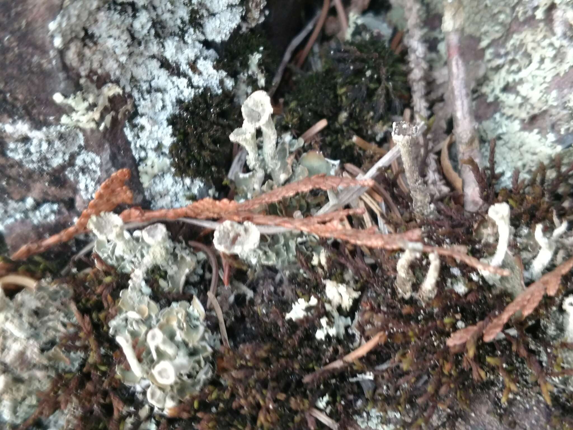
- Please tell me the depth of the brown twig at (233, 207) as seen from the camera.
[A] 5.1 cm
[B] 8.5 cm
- B
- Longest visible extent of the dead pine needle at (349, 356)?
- 1.3 cm
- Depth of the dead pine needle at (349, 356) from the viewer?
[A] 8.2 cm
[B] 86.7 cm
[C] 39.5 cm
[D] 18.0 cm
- A
